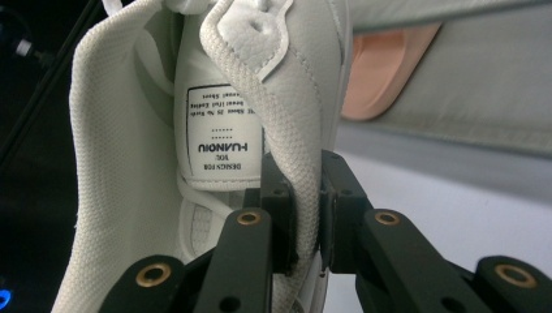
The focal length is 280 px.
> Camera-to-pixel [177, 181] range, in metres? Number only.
0.147
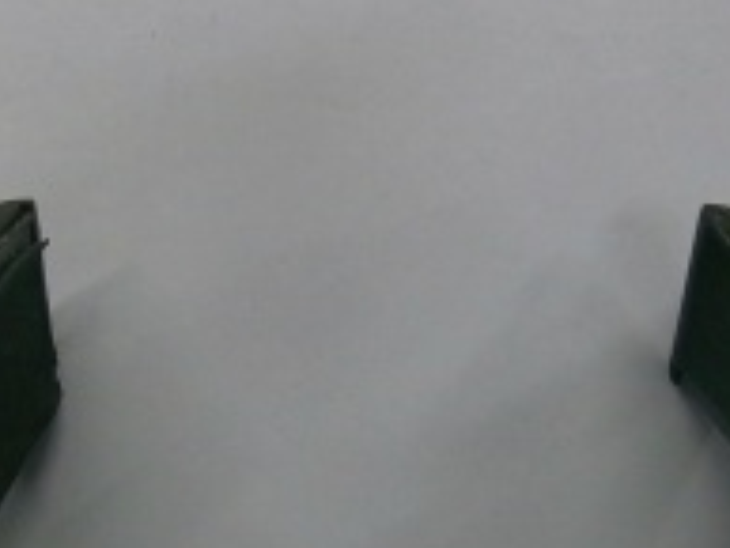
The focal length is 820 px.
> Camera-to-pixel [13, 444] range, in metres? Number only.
0.081
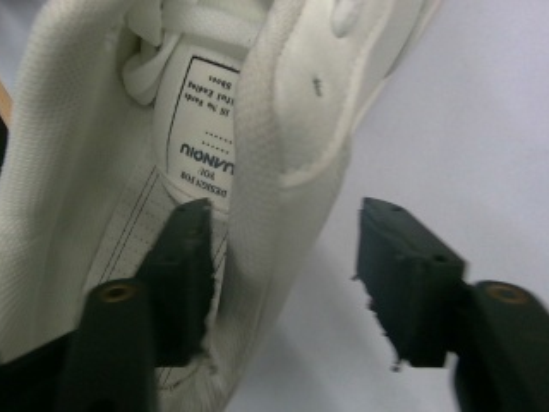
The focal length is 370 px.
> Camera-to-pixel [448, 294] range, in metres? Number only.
0.072
